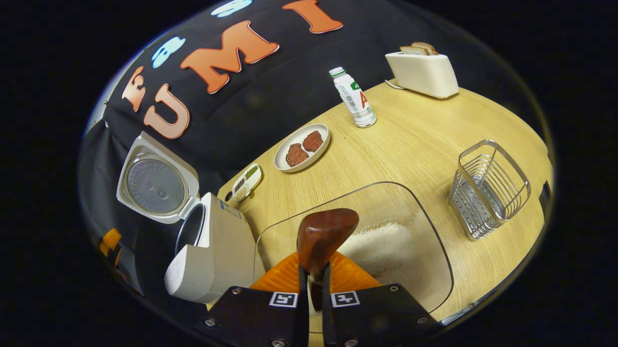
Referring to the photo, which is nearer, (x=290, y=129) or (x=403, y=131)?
(x=403, y=131)

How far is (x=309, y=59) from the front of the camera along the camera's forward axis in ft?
1.652

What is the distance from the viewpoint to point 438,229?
0.157m

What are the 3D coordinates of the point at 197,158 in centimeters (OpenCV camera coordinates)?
(-64.0, -10.3, 76.1)

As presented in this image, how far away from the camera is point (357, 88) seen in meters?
0.319

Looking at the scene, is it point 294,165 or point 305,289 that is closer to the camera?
point 305,289

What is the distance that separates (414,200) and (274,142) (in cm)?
70.5

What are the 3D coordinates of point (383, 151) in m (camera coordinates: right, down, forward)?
(0.158, -0.054, 0.317)

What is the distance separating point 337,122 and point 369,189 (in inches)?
12.80

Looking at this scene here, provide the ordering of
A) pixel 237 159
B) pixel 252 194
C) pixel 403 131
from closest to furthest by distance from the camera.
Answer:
1. pixel 403 131
2. pixel 252 194
3. pixel 237 159

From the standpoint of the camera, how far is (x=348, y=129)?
448mm

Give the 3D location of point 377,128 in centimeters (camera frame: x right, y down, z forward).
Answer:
(17.5, -13.3, 37.6)

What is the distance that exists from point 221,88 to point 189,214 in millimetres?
576

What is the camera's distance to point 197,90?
1.622ft

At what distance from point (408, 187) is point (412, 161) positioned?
64 millimetres

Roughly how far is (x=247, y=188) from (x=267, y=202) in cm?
15.3

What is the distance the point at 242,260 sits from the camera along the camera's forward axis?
0.232 metres

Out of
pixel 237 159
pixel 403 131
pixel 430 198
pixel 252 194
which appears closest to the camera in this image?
pixel 430 198

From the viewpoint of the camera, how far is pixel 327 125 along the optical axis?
0.540 m

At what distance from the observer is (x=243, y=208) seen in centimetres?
50.9

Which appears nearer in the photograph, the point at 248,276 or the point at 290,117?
the point at 248,276

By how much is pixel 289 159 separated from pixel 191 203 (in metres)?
0.344

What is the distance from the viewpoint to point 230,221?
30.5 centimetres
